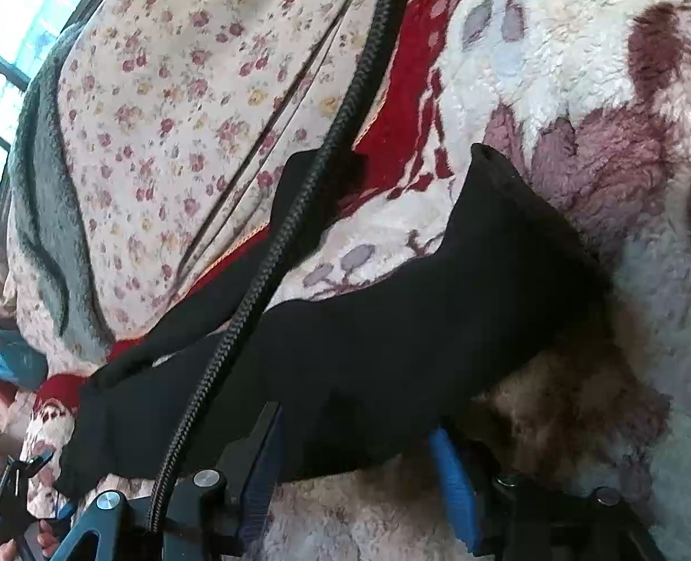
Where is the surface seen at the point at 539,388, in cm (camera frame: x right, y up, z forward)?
(6.2, -3.3, 9.3)

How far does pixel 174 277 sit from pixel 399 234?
40.5cm

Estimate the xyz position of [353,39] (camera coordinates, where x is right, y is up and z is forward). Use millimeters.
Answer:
(8, 270, 317)

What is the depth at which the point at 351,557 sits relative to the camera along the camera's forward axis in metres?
0.099

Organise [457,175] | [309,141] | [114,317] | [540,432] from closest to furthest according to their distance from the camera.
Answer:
1. [540,432]
2. [457,175]
3. [309,141]
4. [114,317]

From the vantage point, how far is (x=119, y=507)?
5.7cm

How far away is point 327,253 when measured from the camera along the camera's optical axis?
25.6 cm

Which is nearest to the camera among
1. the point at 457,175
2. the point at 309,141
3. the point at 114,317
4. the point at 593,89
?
the point at 593,89

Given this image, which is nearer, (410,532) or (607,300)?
(607,300)

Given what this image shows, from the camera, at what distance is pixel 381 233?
23.4 centimetres

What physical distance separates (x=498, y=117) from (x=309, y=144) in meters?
0.288

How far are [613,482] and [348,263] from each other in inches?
7.67

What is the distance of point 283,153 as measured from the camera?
389 mm

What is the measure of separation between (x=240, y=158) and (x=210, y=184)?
0.062 metres

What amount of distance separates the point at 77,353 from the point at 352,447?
874 mm

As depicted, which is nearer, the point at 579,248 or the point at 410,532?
the point at 579,248

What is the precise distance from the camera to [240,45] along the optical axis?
38.3 centimetres

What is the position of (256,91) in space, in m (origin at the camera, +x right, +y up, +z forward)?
(-0.110, 0.238, 0.375)

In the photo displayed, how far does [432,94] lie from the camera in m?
0.217

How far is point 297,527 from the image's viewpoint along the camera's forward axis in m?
0.118

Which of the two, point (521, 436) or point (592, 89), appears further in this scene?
point (521, 436)

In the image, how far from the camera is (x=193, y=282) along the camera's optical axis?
50.1cm

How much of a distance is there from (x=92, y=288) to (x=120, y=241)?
15.8 centimetres
